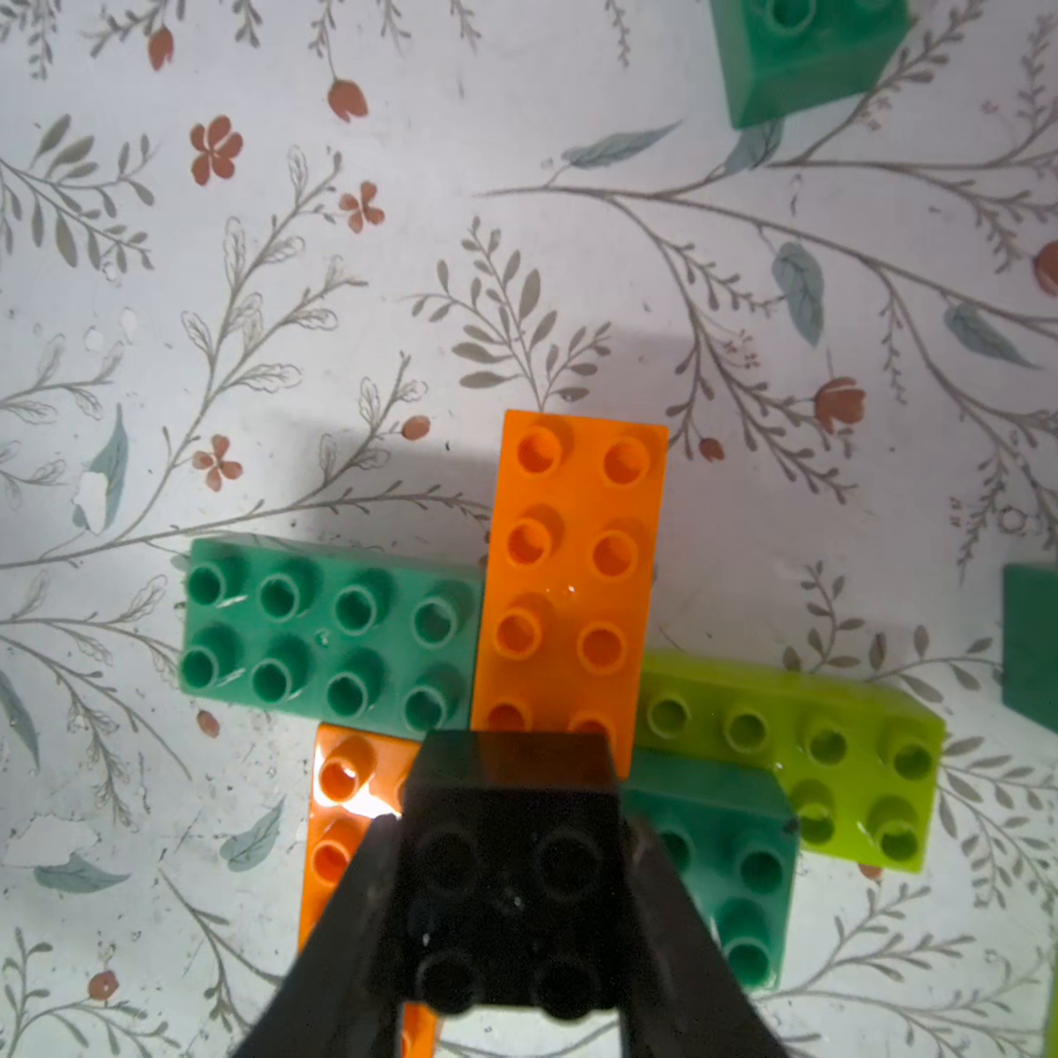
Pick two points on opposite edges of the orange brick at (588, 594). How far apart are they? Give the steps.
Actual span: about 3.2 cm
Opposite edges: (486, 583), (649, 602)
Span in the image = sqrt((649 - 486)^2 + (602 - 583)^2) = 164 px
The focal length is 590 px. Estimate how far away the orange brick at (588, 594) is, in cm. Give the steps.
Depth = focal length * actual span / span in the image = 590 * 3.2 / 164 = 11.5 cm
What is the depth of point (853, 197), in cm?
13.9
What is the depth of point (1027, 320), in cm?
13.5
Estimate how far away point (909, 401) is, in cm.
13.9
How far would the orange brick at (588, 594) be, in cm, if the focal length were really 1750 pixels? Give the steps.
Depth = focal length * actual span / span in the image = 1750 * 3.2 / 164 = 34.1 cm
